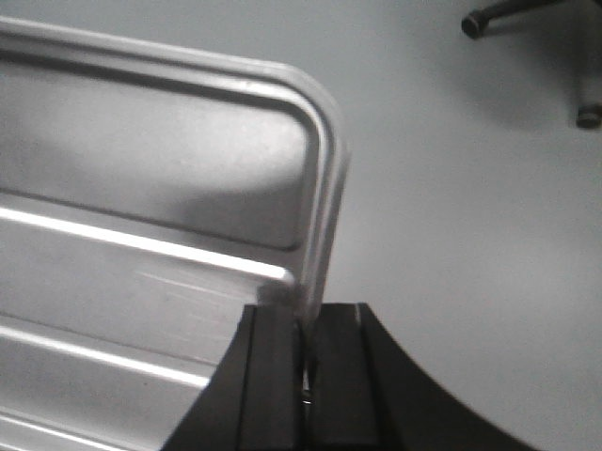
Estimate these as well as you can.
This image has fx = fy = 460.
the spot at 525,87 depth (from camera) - 1.30 m
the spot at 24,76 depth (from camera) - 0.15 m
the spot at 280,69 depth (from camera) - 0.12 m
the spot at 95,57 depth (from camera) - 0.14 m
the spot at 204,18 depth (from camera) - 1.37 m
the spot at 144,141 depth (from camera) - 0.14 m
